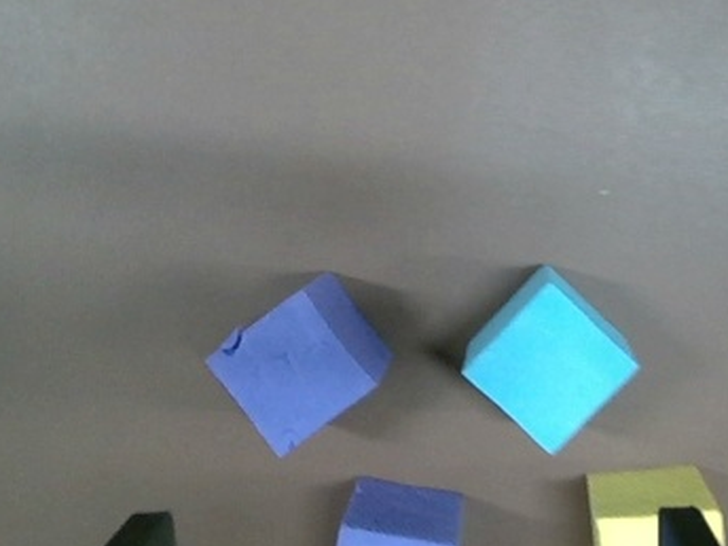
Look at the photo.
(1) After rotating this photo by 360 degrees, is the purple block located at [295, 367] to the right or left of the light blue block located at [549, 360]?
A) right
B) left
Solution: B)
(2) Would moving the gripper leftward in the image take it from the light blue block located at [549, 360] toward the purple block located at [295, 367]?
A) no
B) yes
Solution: B)
